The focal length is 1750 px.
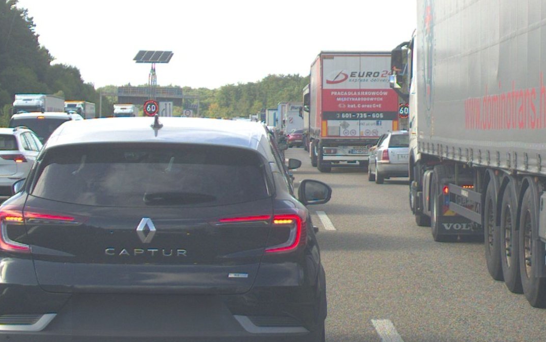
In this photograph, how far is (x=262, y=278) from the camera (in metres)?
8.52

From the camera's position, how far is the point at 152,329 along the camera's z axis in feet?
27.4

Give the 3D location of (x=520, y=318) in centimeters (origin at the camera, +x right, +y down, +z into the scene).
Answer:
(199, 118, 1404)

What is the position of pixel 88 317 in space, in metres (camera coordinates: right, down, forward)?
(-0.88, 0.69, 8.36)

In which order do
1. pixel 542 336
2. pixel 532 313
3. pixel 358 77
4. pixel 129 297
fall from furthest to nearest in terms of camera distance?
1. pixel 358 77
2. pixel 532 313
3. pixel 542 336
4. pixel 129 297

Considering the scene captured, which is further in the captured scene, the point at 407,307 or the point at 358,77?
the point at 358,77

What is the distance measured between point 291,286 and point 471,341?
172 inches

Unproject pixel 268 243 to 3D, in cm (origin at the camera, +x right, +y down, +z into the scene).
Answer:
(-2, 34, 843)

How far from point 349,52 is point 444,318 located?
42.7m

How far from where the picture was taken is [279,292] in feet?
27.4

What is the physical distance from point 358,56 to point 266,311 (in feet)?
158

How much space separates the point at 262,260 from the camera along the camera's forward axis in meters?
8.41

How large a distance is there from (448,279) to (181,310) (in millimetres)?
9331

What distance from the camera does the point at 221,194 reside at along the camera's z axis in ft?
28.2

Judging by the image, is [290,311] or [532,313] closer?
[290,311]

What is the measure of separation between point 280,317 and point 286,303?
9cm

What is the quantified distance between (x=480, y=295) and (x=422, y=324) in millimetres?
2673

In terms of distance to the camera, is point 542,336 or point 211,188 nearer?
point 211,188

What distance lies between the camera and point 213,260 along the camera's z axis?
27.5 feet

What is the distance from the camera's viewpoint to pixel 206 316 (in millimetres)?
8446

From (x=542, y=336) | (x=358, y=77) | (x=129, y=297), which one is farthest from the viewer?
(x=358, y=77)

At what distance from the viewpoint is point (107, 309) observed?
331 inches

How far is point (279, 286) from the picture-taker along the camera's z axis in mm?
8427
